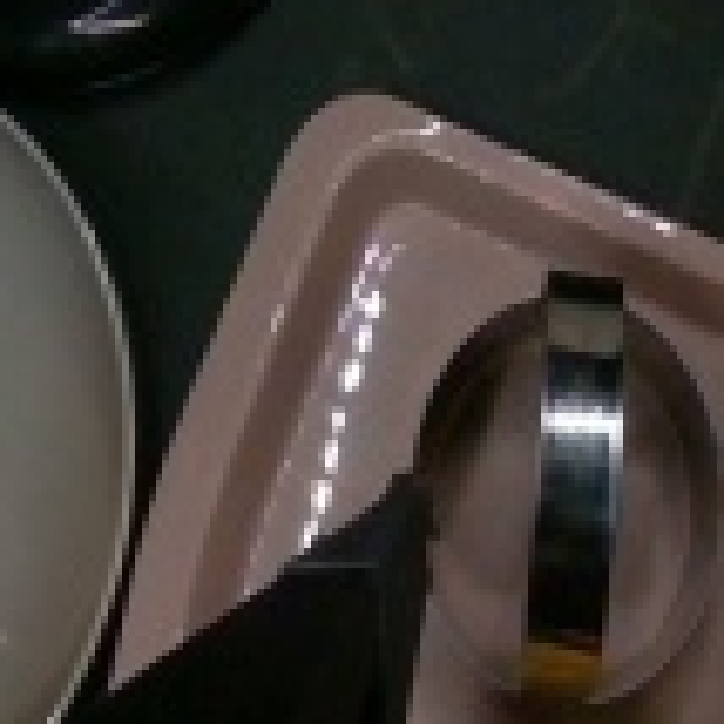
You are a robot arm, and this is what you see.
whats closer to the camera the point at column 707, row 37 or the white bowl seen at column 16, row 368 The nearer one is the white bowl seen at column 16, row 368.
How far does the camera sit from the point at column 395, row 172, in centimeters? Somewhere near 22.7 cm.
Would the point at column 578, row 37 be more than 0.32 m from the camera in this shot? no
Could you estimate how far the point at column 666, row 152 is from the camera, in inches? Somewhere near 9.0 in.
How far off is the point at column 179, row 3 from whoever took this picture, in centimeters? Roughly 23.0 cm.
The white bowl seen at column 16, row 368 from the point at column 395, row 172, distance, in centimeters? Looks like 7.9 cm.
